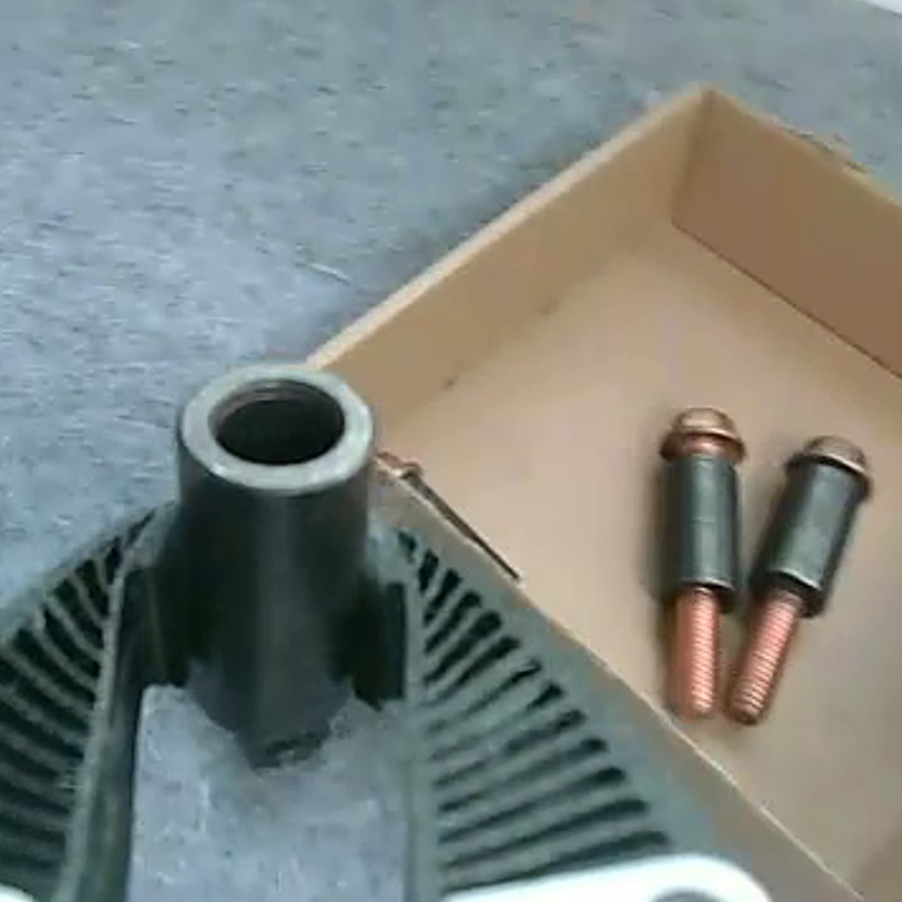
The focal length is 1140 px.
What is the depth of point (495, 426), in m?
0.300
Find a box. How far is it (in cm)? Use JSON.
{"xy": [715, 262], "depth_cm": 34.0}
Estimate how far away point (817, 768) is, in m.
0.247
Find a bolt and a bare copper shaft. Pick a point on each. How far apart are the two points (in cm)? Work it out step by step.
Bolt: pixel (827, 475), depth ≈ 27.3 cm
Bare copper shaft: pixel (776, 622), depth ≈ 25.6 cm
Difference in the image plane ≈ 3.6 cm
Depth difference = 27.3 - 25.6 = 1.7 cm
Distance = √(difference in the image plane² + depth difference²) = √(3.6² + 1.7²) = 4.0 cm
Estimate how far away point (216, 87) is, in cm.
38.5
